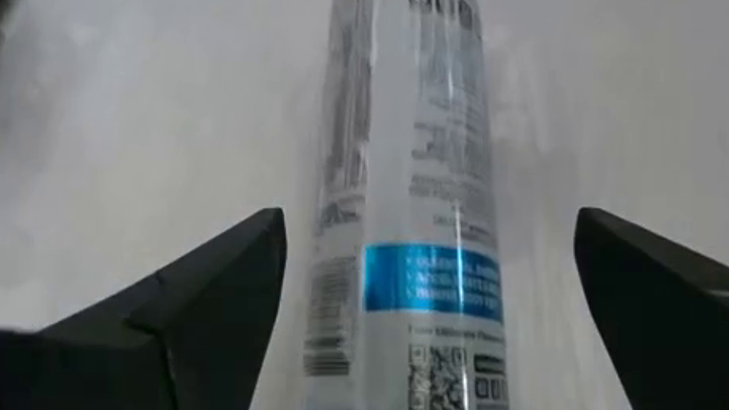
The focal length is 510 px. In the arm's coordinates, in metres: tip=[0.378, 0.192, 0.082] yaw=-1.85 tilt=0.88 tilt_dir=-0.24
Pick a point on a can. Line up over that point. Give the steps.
Can: at (404, 348)
Where the gripper would land: (431, 265)
Offset right in the picture ≈ -0.007 m
Offset up in the picture ≈ -0.020 m
Picture right, in the arm's axes = (cos(yaw), sin(yaw)) = (cos(-1.85), sin(-1.85)) = (-0.276, -0.961)
Picture up, in the arm's axes = (-sin(yaw), cos(yaw)) = (0.961, -0.276)
Move = offset right · picture right + offset up · picture up = -0.007 · (-0.276, -0.961) + (-0.020) · (0.961, -0.276) = (-0.017, 0.012) m
Target = tip + move = (0.378, 0.192) + (-0.017, 0.012) = (0.361, 0.204) m
Distance to move = √((-0.017)² + 0.012²) = 0.021 m
Lined up before moving (within 0.02 m)? 0.021 ≥ 0.02, so no
